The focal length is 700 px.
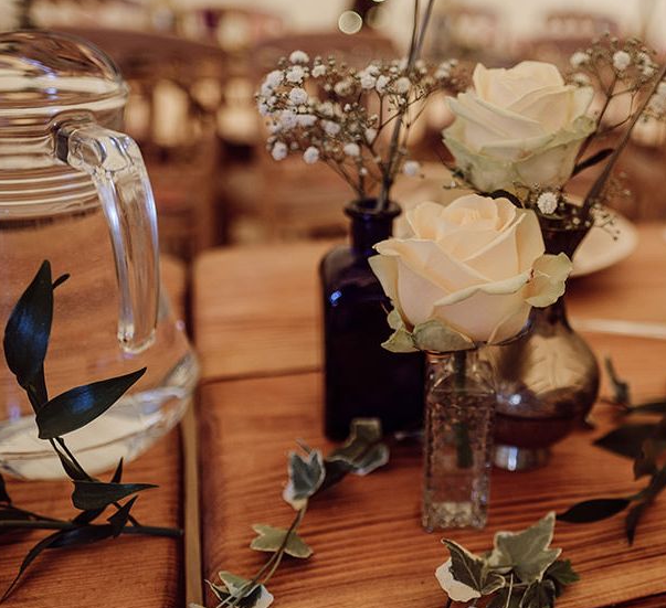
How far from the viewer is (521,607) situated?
0.38m

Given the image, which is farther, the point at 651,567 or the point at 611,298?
the point at 611,298

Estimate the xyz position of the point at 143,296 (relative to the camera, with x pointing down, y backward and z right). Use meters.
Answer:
(0.00, -0.41, -0.11)

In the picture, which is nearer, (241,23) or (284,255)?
(284,255)

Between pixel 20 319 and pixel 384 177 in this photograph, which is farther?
pixel 384 177

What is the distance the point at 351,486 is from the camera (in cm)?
51

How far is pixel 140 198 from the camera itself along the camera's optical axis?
1.30 ft

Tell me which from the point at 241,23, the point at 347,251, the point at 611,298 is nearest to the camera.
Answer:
the point at 347,251

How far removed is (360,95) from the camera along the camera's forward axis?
0.46 meters

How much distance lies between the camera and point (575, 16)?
376 centimetres

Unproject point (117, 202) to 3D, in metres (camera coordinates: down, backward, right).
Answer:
(-0.06, -0.39, -0.12)

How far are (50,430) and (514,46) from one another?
3583mm

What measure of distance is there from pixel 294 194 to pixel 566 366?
1.41 meters

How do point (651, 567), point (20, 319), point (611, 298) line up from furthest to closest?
point (611, 298) > point (651, 567) > point (20, 319)

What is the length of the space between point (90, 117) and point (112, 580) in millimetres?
283

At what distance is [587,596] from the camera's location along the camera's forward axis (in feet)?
1.36

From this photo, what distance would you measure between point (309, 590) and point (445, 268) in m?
0.21

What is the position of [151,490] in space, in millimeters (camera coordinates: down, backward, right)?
(134, -510, -130)

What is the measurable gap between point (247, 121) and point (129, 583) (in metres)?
4.07

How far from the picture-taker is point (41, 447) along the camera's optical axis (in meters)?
0.47

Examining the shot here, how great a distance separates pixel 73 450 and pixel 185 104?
149 cm

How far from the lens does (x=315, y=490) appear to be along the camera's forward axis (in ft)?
1.58

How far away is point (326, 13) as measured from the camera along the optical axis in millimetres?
4964
